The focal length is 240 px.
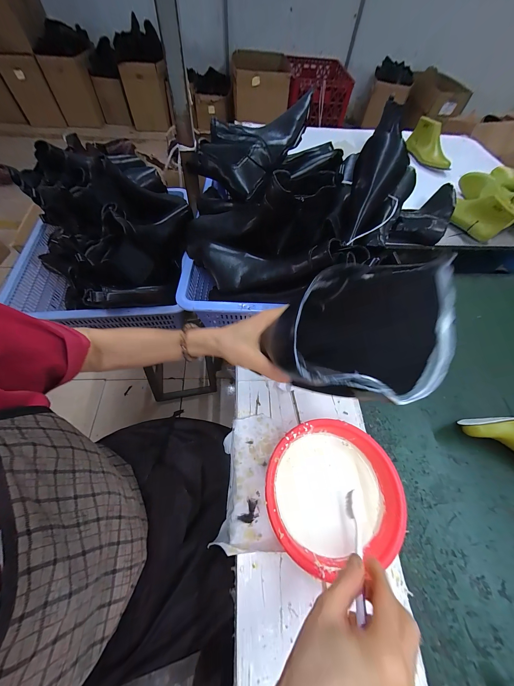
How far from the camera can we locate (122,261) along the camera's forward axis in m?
0.440

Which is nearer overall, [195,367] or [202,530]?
[202,530]

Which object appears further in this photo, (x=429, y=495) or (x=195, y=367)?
(x=195, y=367)

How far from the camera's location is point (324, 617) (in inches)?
8.13

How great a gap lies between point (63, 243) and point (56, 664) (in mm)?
518

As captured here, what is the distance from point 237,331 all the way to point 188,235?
0.956 ft

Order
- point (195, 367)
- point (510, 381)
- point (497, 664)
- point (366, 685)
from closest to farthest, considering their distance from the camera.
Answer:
point (366, 685)
point (497, 664)
point (510, 381)
point (195, 367)

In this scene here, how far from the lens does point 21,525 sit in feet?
0.509

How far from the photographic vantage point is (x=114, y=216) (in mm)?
414

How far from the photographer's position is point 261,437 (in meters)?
0.437

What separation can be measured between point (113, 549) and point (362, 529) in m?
0.328

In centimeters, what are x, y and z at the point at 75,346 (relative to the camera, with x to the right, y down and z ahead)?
(-23.5, 0.5, 30.9)

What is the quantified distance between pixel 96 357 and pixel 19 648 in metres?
0.293

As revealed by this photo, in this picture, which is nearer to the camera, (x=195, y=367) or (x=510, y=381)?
(x=510, y=381)

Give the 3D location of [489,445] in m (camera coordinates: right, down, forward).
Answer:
(0.470, 0.208, 0.485)

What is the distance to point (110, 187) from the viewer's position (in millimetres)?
453

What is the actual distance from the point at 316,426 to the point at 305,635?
22.7 cm

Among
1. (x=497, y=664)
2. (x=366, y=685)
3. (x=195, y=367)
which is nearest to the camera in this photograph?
(x=366, y=685)

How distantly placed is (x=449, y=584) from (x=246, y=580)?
0.320 meters

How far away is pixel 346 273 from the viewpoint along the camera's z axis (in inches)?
7.99

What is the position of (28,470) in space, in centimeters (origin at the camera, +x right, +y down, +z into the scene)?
(-17.1, 9.6, 17.9)

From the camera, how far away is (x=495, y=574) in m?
0.383

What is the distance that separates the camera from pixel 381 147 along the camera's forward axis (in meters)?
0.409
